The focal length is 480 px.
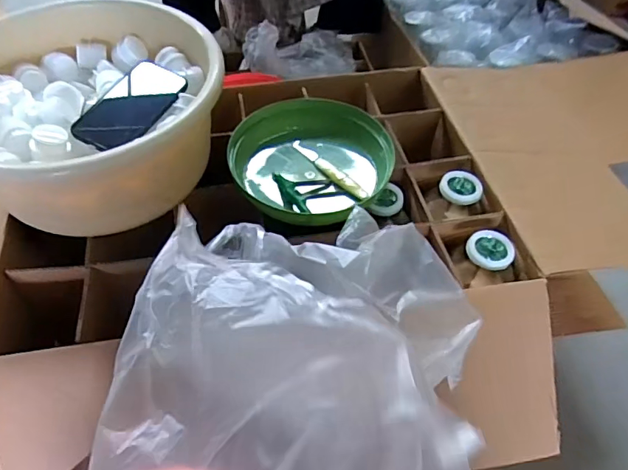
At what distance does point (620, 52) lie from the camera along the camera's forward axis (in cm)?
111.7

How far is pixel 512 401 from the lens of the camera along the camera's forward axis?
24.48 inches

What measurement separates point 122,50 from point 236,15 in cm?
83.3

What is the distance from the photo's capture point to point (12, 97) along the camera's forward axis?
0.582 m

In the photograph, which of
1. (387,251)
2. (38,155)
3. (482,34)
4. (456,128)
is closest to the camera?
(387,251)

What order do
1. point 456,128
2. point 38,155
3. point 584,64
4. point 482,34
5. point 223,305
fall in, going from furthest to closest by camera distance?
1. point 482,34
2. point 584,64
3. point 456,128
4. point 38,155
5. point 223,305

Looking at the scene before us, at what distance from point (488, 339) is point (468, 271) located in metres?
0.110

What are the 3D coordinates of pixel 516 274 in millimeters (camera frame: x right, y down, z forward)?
(269, 54, 653)

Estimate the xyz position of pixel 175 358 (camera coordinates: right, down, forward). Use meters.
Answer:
(-0.070, 0.063, 0.237)

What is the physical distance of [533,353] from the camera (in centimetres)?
60.4

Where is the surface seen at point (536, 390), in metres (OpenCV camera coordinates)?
(0.274, 0.193, 0.598)

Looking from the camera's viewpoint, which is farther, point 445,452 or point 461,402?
point 461,402

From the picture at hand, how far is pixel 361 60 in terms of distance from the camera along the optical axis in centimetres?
126.0

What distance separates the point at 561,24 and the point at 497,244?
90.1 cm

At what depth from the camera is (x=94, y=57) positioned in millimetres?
696

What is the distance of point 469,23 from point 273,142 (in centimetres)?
75.1

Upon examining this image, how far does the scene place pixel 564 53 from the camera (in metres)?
1.180

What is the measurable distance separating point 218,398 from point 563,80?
990 mm

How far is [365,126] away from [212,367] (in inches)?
21.63

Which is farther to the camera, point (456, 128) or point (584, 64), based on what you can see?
point (584, 64)

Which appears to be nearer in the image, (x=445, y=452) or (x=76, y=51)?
(x=445, y=452)

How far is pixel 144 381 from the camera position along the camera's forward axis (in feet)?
0.777

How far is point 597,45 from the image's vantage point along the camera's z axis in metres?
1.181
